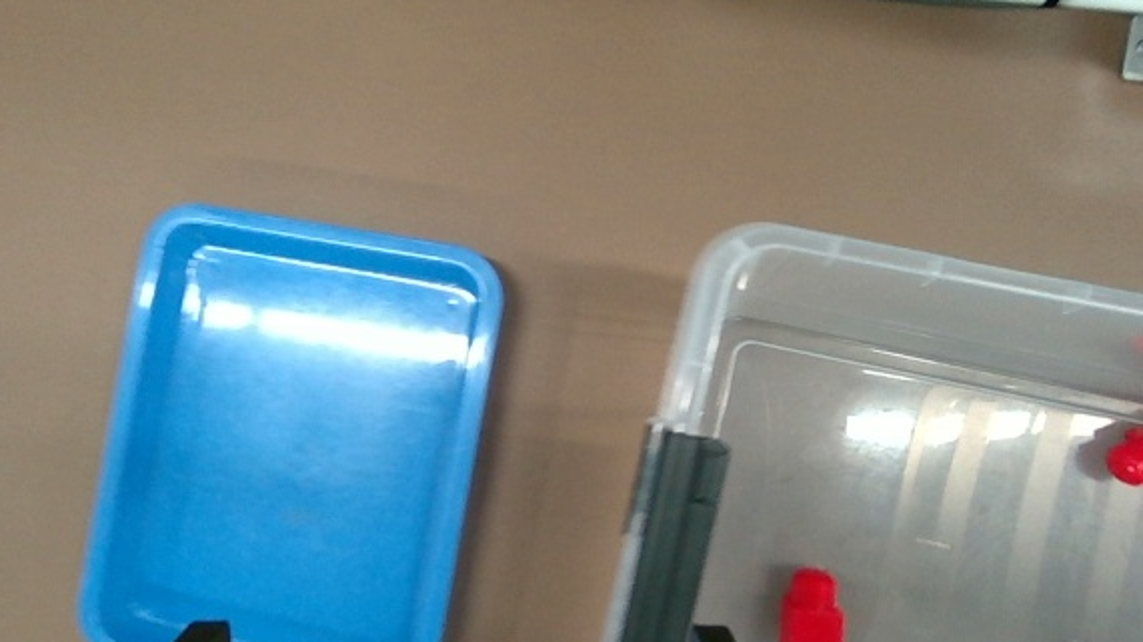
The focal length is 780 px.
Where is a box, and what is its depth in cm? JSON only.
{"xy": [743, 279], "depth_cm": 37.0}
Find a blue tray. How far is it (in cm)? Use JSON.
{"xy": [295, 457], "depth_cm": 55.7}
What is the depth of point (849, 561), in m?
0.502
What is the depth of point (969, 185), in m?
0.495
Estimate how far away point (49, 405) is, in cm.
58.5
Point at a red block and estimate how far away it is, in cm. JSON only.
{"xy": [811, 615], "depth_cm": 46.4}
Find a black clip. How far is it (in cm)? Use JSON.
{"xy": [663, 629], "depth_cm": 35.6}
